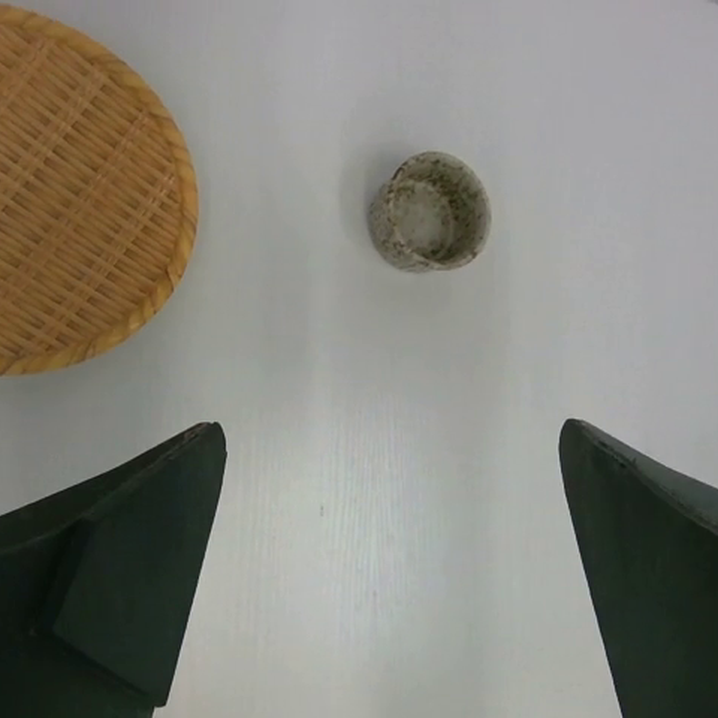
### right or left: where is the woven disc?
left

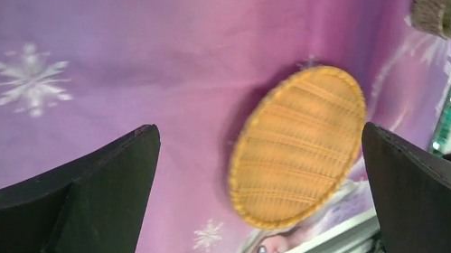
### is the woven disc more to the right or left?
right

